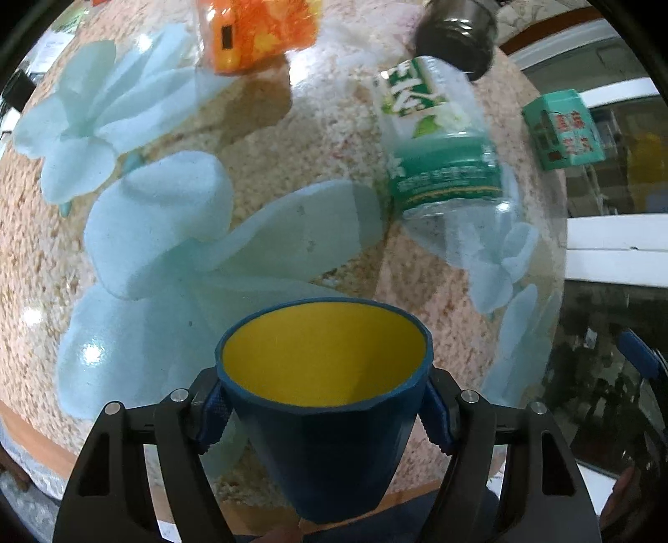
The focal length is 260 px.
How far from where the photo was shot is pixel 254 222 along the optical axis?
0.407 ft

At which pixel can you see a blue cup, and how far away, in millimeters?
(334,451), 62 millimeters

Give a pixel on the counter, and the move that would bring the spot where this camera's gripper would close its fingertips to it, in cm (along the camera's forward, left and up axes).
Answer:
(267, 138), offset (-0.8, 3.3, 11.1)

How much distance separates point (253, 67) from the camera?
0.376 ft

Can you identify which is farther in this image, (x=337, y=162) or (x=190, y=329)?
(x=337, y=162)

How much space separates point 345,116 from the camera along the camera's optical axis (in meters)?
0.136

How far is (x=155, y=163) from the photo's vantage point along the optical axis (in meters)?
0.103

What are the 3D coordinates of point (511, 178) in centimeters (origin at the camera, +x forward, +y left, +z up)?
(19.5, -18.3, 10.0)

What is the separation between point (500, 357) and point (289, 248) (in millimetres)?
222

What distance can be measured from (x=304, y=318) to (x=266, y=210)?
0.191 ft

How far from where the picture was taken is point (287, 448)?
0.063 m

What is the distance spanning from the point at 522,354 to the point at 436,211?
0.747 feet

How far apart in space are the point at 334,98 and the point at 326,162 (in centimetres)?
4.8

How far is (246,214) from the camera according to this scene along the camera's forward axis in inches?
4.82

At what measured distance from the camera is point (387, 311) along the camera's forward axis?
104 millimetres

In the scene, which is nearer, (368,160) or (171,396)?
(171,396)

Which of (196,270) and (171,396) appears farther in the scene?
(196,270)

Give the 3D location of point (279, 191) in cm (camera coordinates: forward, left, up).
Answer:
(12.7, 2.5, 4.5)

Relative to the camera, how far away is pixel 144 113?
96 mm
